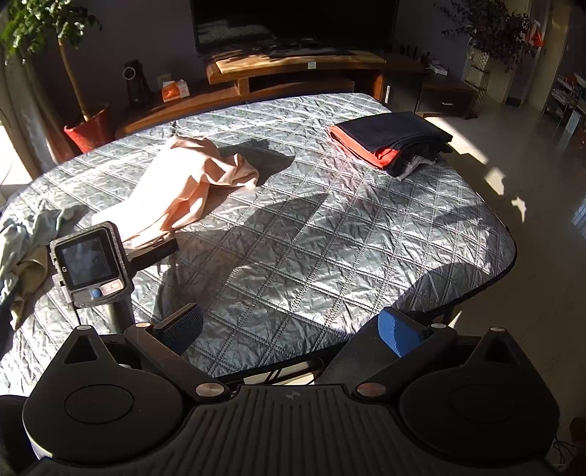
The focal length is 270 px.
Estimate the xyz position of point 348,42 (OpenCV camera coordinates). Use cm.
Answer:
(29.3, -106.0, 111.7)

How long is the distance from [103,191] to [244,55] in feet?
3.298

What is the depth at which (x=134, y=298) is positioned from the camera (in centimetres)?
35.8

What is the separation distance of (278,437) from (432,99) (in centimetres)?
187.8

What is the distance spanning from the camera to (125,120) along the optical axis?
993mm

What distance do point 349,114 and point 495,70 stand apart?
2.725 meters

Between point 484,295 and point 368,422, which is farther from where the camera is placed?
point 484,295

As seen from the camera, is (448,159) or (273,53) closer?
(273,53)

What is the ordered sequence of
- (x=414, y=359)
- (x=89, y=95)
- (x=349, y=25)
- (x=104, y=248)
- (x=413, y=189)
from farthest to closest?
(x=349, y=25), (x=89, y=95), (x=413, y=189), (x=104, y=248), (x=414, y=359)

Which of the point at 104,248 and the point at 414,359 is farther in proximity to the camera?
the point at 104,248

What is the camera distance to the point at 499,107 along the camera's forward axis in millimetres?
1929

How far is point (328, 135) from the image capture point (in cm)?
60.9

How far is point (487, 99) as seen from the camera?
6.590ft

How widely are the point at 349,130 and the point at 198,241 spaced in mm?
374

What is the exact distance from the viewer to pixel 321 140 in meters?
0.592

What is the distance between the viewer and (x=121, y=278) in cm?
25.3

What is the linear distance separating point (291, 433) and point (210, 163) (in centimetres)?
43.9

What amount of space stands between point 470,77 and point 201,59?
6.148 feet

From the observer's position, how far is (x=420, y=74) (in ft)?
4.057

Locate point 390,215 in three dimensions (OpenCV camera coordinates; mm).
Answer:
(172, -53, 453)

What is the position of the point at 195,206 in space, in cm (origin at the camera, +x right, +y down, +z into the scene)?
(-16.6, -6.8, 45.0)

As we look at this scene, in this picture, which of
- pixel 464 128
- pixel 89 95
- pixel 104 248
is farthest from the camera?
pixel 464 128

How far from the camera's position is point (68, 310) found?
0.336 m
